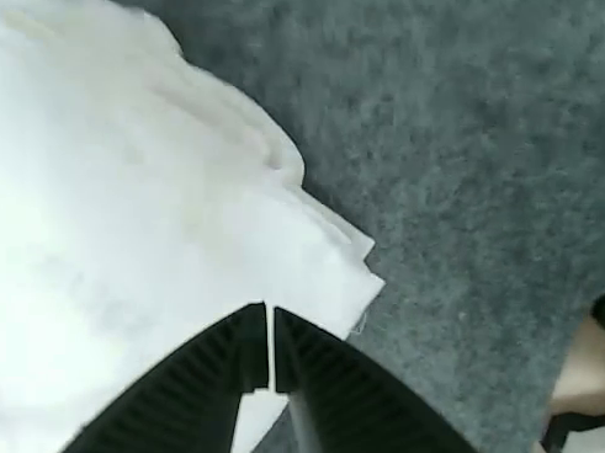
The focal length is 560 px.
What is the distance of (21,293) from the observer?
209 mm

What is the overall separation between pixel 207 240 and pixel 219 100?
1.99 inches

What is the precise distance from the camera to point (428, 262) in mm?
206

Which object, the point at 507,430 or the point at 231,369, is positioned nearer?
the point at 231,369

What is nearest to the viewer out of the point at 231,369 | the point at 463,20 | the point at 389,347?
the point at 231,369

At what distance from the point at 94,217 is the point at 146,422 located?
125 millimetres

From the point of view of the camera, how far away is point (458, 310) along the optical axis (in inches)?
8.19

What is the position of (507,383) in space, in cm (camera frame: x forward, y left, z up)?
(21.2, -7.8, -6.0)

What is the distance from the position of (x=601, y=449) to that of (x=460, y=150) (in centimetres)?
11.9

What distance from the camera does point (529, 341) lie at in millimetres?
208

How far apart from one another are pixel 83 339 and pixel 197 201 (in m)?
0.07

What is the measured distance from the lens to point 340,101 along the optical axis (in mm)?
196

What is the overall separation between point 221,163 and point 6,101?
7.6 centimetres

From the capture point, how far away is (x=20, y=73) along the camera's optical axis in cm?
18.9

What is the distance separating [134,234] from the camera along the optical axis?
20.2 cm

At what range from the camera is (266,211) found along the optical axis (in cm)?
20.0

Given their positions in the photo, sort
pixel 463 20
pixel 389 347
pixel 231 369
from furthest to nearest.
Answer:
pixel 389 347 > pixel 463 20 > pixel 231 369

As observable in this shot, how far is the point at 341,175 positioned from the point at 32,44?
0.11m

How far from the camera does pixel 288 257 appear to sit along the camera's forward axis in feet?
0.67

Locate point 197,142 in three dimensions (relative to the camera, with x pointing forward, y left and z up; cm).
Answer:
(19.6, 3.7, 3.0)

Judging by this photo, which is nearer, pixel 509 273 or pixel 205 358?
pixel 205 358

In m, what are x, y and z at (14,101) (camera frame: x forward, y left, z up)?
(0.191, 0.099, 0.043)
